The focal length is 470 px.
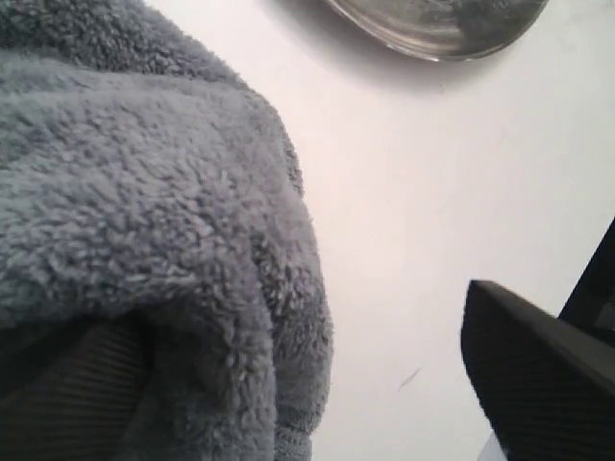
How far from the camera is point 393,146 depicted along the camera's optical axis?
0.870 ft

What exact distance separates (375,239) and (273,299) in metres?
0.162

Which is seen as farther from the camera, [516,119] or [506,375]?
[516,119]

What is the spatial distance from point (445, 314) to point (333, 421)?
9.2 cm

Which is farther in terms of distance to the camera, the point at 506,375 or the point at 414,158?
the point at 414,158

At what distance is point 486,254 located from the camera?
0.995 ft

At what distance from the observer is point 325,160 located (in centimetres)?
24.2

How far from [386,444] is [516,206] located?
6.80 inches

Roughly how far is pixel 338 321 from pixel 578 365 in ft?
0.568

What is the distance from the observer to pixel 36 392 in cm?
7.0

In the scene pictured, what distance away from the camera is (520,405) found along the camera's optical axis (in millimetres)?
95

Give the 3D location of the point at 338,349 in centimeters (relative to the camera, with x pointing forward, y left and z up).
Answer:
(24.4, -1.7, -7.2)

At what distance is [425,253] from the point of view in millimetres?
276

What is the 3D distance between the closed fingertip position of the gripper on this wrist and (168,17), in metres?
0.152

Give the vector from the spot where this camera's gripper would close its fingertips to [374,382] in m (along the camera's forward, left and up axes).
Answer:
(0.136, -0.035, -0.061)

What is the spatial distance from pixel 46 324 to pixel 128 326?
0.023m

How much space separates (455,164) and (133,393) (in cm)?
23.5

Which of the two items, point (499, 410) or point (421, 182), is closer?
point (499, 410)

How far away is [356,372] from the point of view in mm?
250

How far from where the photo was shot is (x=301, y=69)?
23.6 centimetres

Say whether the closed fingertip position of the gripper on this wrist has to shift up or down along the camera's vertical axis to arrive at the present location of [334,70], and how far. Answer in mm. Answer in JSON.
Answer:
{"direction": "up", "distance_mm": 104}

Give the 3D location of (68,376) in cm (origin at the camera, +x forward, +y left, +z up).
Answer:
(7.9, 3.9, -2.8)

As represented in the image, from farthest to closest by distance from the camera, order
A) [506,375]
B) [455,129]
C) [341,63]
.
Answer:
[455,129], [341,63], [506,375]

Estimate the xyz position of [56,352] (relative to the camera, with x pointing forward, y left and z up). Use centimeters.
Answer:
(8.0, 4.2, -2.4)

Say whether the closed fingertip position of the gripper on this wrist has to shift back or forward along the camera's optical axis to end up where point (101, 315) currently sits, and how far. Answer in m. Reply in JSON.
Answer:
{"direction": "back", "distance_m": 0.037}

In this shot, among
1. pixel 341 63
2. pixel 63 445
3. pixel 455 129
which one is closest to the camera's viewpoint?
pixel 63 445

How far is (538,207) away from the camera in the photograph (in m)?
0.330
